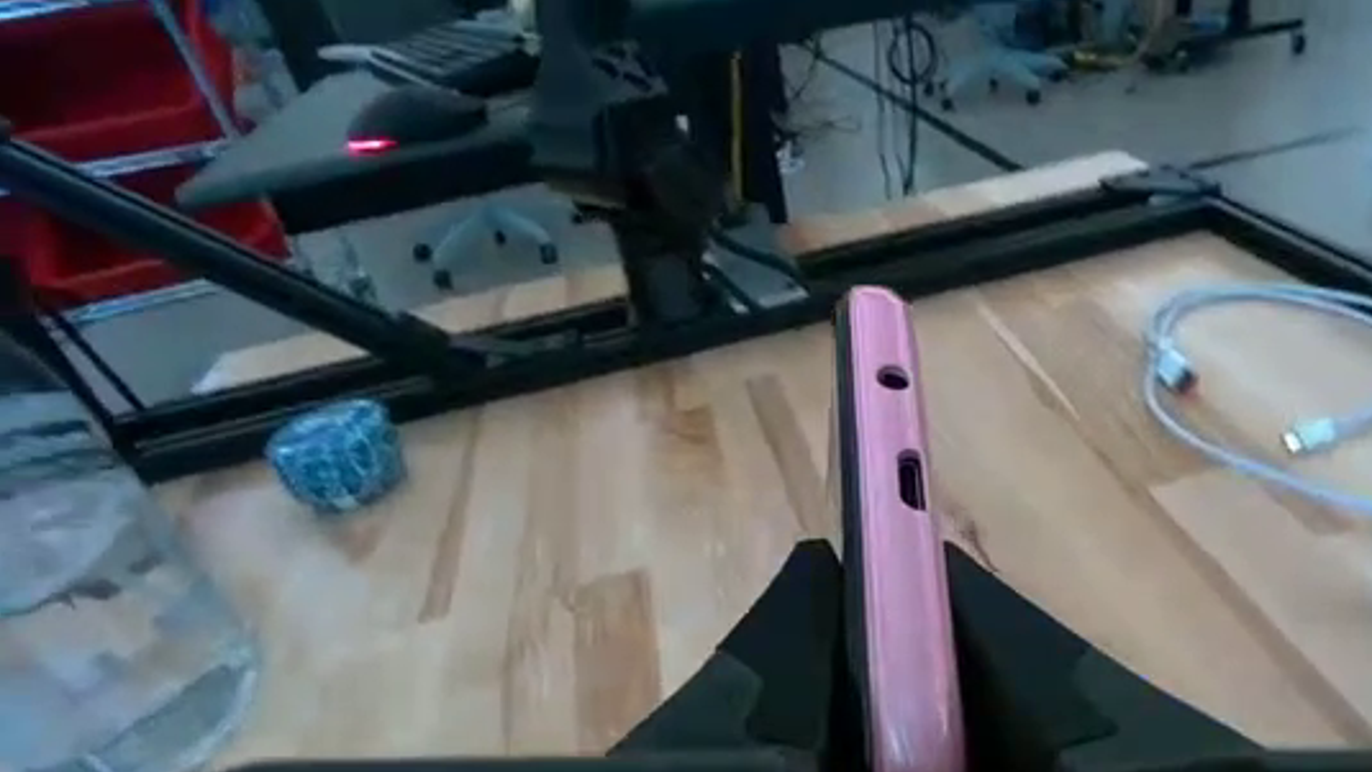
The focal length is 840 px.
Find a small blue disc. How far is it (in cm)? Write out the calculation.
Location: (337, 452)
Edge pixels: (317, 407), (356, 505)
Apparent size = √((356 − 317)² + (505 − 407)²) = 105 px
Physical size ≈ 5.8 cm
Depth = focal length × physical size ÷ apparent size = 840 × 5.8 ÷ 105 = 46.4 cm
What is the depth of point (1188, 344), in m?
0.457
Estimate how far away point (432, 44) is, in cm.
100.2
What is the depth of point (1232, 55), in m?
4.092
